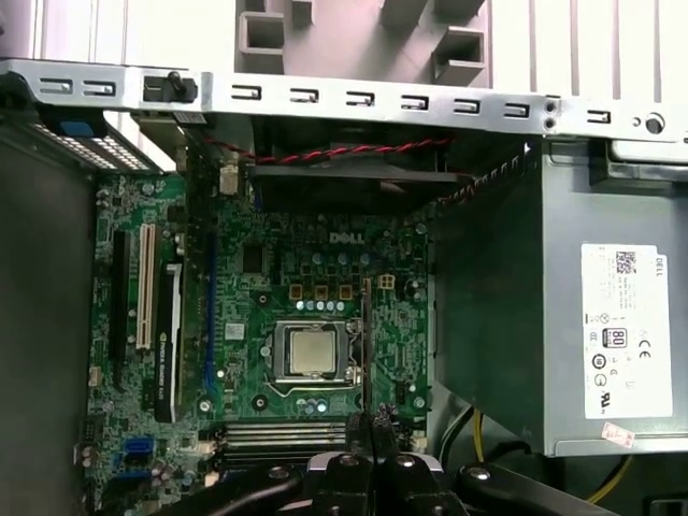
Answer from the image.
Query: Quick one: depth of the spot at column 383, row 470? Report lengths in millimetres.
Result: I'd estimate 107 millimetres.
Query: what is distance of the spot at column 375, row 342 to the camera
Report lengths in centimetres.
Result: The spot at column 375, row 342 sits about 32 centimetres away.
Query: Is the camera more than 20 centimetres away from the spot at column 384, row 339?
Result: yes
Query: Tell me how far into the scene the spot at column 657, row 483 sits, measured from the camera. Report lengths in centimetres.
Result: Close to 23 centimetres.
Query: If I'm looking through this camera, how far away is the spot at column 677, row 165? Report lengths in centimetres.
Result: Roughly 19 centimetres from the viewpoint.
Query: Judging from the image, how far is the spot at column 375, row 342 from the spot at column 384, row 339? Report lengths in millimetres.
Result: 7 millimetres
